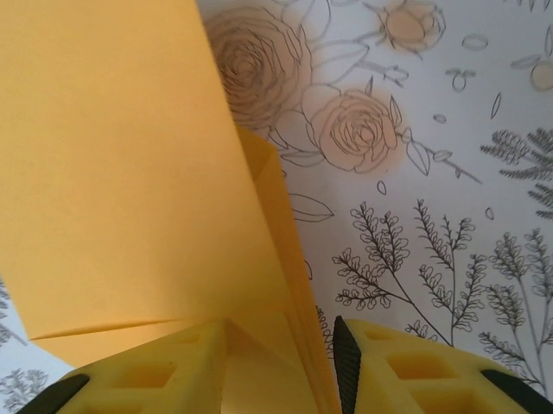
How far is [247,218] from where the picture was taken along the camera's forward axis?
8.4 centimetres

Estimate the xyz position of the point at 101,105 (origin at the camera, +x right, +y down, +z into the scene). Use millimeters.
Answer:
(-43, -25, 82)

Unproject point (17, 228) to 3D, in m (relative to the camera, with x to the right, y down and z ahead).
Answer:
(-0.077, 0.006, 0.098)

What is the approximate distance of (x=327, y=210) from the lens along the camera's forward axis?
11.2 cm

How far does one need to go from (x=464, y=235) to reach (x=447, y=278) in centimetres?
1.6

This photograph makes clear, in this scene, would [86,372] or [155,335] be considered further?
[155,335]

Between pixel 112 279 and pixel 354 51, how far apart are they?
0.10 metres

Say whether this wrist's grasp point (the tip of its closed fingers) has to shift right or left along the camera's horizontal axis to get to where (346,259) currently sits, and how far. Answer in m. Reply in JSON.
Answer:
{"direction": "right", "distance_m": 0.021}

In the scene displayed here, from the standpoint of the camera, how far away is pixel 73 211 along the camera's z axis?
93 mm

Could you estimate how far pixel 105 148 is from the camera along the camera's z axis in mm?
85

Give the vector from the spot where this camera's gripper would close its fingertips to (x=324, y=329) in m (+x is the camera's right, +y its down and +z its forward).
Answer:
(0.014, 0.006, 0.020)

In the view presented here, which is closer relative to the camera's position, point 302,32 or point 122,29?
point 122,29

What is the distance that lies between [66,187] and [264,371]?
7.6 cm

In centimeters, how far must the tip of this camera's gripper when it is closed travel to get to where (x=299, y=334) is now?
0.4

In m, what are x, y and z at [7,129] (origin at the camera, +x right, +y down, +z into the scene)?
(-0.072, -0.020, 0.088)

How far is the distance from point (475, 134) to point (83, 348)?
0.15 meters

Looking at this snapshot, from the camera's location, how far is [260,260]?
3.41 inches

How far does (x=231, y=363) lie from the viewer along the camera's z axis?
0.319 ft

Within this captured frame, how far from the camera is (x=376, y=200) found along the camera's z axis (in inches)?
4.40

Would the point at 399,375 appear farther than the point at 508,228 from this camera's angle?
No

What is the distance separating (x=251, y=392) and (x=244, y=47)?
109mm

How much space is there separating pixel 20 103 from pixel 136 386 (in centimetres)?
7.5

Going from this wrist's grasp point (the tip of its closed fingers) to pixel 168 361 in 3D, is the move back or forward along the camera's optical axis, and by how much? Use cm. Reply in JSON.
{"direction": "back", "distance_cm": 2.4}

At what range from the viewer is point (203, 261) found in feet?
0.29

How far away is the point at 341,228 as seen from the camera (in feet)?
0.37
